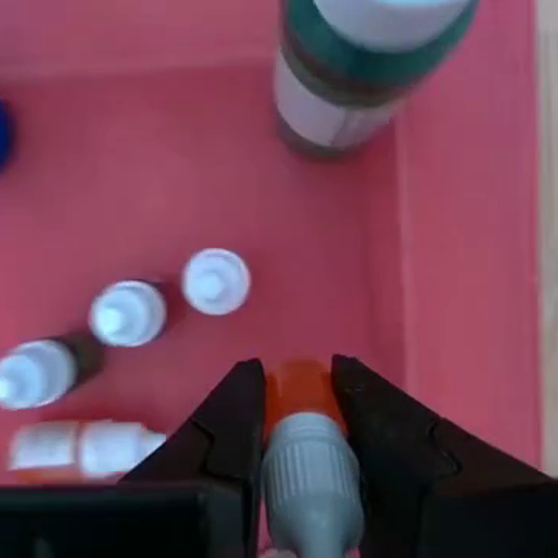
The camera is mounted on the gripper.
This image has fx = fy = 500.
Tracing a straight line with your finger from the small white-capped bottle seen at x=62, y=451 toward the tiny white bottle seen at x=217, y=273, do you move right or left? Answer in JSON.

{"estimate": "right"}

Suppose the gripper picks items starting from the bottom of the frame and working up. Which of the small white-capped bottle seen at x=62, y=451 or the tiny white bottle seen at x=217, y=273 does it pick second? Answer in JSON.

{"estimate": "the tiny white bottle"}

Which of the two gets the smaller horizontal pixel coordinate, the tiny white bottle seen at x=217, y=273 or the small white-capped bottle seen at x=62, y=451? Answer in JSON.

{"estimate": "the small white-capped bottle"}

